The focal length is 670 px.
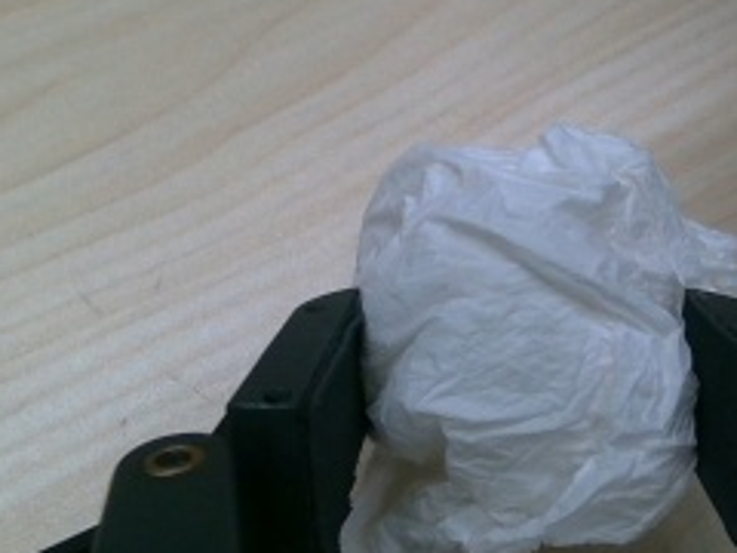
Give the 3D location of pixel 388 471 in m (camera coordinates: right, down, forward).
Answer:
(0.003, 0.027, 0.092)

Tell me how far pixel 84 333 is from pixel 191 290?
0.067 feet

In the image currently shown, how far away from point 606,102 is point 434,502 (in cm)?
10.6

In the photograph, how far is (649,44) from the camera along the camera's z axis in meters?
0.16

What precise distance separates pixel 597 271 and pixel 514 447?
0.085 ft

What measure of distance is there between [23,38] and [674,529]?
0.572ft

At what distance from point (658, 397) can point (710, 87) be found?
10.2 centimetres

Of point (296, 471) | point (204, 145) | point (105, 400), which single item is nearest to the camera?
point (296, 471)

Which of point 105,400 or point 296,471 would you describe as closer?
point 296,471

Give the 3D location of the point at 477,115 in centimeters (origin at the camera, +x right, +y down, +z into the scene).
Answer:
(2.5, -3.6, 15.0)

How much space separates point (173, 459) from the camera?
0.07 m

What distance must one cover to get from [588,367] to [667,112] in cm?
9.3

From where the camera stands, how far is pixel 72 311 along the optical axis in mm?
133

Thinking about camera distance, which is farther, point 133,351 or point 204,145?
point 204,145

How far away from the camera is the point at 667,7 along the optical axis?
0.16 meters

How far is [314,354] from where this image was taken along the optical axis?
81mm

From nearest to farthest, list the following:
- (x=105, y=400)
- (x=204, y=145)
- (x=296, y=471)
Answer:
(x=296, y=471) < (x=105, y=400) < (x=204, y=145)

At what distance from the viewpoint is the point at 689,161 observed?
0.14 meters

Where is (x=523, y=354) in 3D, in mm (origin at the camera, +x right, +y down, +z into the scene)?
(20, 10, 82)

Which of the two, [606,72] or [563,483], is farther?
[606,72]

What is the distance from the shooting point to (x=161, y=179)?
0.481ft

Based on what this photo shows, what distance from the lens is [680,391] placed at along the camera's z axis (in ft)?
0.27

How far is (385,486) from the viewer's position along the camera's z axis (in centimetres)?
9.2
